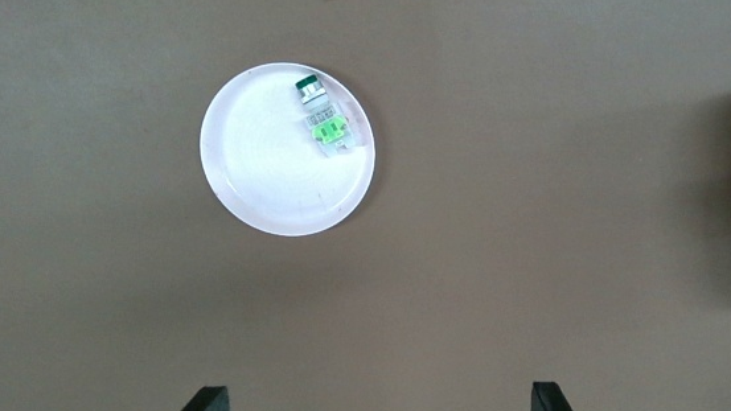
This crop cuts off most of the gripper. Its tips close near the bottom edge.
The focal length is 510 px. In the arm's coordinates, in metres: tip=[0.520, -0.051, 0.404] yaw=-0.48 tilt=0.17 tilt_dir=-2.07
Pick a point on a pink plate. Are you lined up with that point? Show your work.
Pink plate: at (266, 163)
Going straight down, the gripper lands at: (407, 163)
Gap right in the picture ~ -0.154 m
Gap up in the picture ~ 0.004 m
Picture right, in the arm's axes = (cos(yaw), sin(yaw)) = (cos(-0.48), sin(-0.48)) = (0.887, -0.462)
Picture up, in the arm's axes = (-sin(yaw), cos(yaw)) = (0.462, 0.887)
Move = gap right * picture right + gap up * picture up = -0.154 * (0.887, -0.462) + 0.004 * (0.462, 0.887) = (-0.135, 0.075) m
Goal = tip + move = (0.520, -0.051) + (-0.135, 0.075) = (0.385, 0.024) m
Length of the move = sqrt((-0.135)**2 + 0.075**2) = 0.154 m
Lined up (within 0.02 m)? 0.154 >= 0.02, so no
